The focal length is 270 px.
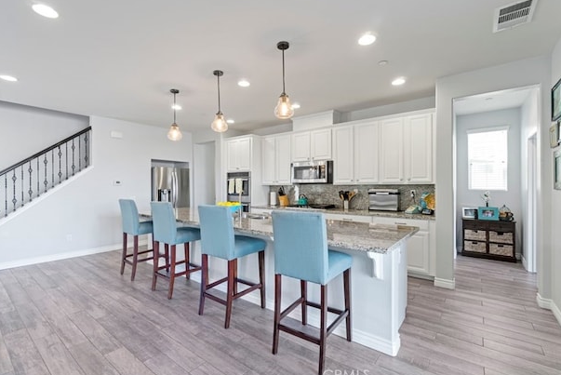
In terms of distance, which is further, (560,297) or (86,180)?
(86,180)

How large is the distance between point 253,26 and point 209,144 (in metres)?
5.21

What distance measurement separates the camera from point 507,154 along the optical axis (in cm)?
479

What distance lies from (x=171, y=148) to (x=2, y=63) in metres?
3.56

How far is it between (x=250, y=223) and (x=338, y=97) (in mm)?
2564

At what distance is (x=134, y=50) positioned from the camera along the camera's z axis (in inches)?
105

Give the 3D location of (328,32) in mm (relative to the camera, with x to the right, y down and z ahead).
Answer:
(429, -1380, 2351)

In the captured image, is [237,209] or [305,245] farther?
[237,209]

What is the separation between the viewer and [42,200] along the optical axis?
15.0ft

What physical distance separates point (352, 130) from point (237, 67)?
7.54 ft

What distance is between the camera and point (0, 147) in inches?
184

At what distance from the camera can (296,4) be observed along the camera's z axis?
6.53 ft

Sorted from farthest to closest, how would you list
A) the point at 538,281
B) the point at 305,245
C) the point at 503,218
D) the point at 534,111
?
the point at 503,218 > the point at 534,111 > the point at 538,281 > the point at 305,245

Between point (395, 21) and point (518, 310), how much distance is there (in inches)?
122

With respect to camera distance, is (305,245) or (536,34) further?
(536,34)

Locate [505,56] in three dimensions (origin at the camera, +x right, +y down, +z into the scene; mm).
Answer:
(2386, -1392, 2814)

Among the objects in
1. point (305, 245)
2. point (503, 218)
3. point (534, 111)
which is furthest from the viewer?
point (503, 218)

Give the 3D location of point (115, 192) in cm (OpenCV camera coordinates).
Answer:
(-337, 9, 544)

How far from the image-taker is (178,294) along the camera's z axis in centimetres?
319

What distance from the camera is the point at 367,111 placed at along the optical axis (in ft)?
15.9

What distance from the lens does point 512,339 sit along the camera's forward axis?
225 centimetres

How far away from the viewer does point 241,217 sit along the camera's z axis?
3239 millimetres

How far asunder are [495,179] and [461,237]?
123 centimetres
